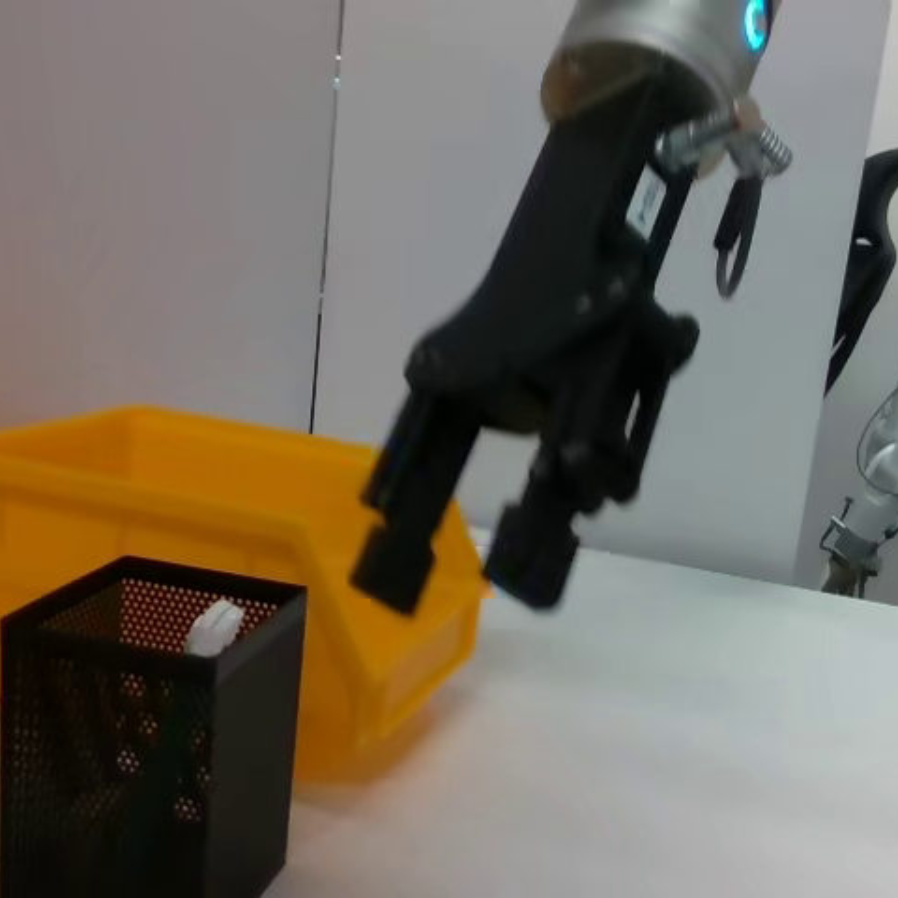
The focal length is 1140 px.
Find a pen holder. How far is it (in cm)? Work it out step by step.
Location: (148, 753)
Endpoints: (2, 726), (296, 730)
Apparent span = sqrt((296 - 2)**2 + (730 - 726)**2) = 294 px
True span ~ 9.8 cm
Depth = focal length * true span / apparent span = 1140 * 9.8 / 294 = 38.0 cm
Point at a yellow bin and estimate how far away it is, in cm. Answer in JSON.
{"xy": [66, 496], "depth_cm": 48.1}
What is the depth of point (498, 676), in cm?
62.0
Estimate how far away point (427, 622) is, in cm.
52.1
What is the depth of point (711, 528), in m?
0.887
